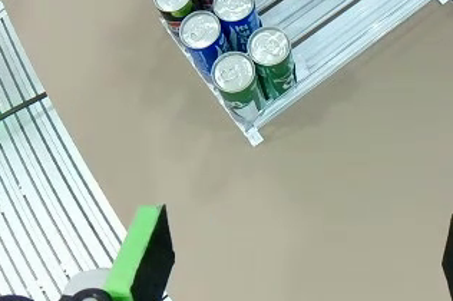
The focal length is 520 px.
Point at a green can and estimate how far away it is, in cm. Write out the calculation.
Position in the image: (270, 46)
Endpoints: (257, 68), (292, 54)
Size in the image = sqrt((292 - 257)^2 + (68 - 54)^2) = 38 px
Real size ≈ 4.4 cm
Distance = focal length * real size / size in the image = 520 * 4.4 / 38 = 60.2 cm
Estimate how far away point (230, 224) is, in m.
0.676
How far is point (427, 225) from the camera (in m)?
0.661
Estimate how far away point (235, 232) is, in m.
0.671
